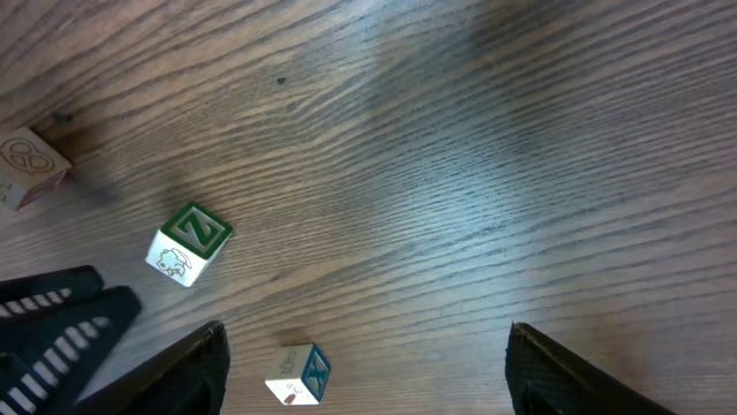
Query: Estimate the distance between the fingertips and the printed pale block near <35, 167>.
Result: 8.8 inches
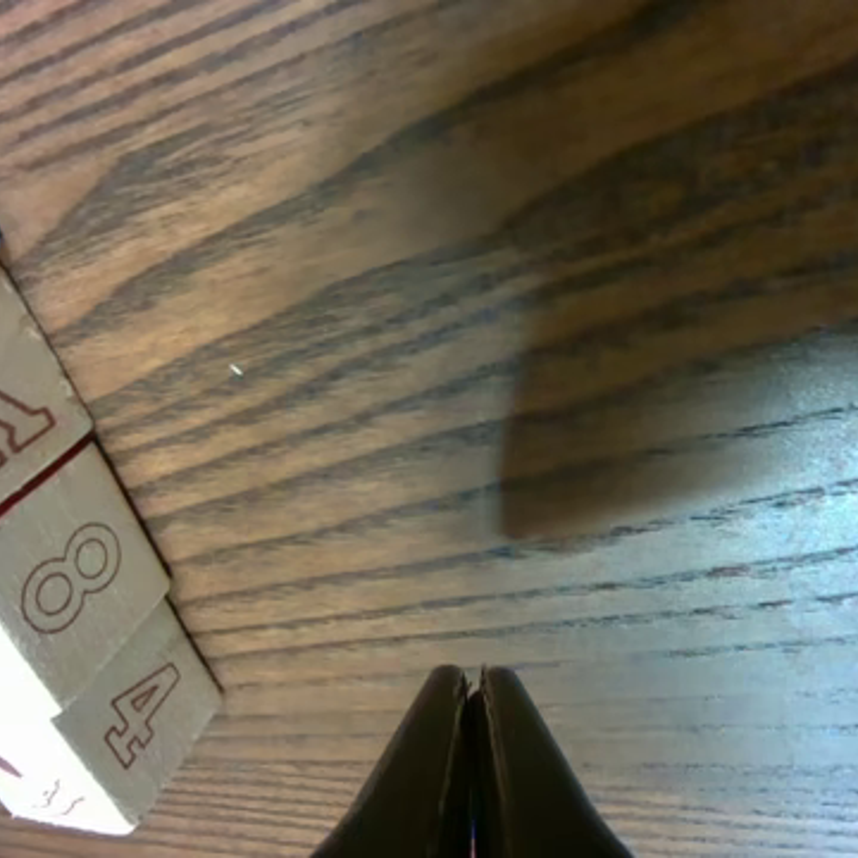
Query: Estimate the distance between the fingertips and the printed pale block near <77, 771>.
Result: 2.7 inches
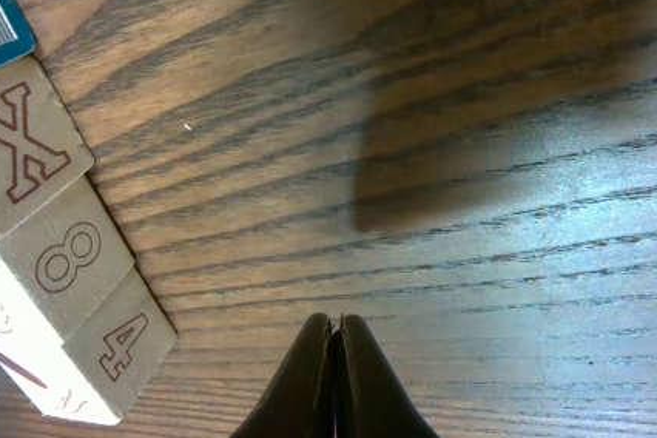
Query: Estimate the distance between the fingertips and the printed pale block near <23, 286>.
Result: 2.6 inches
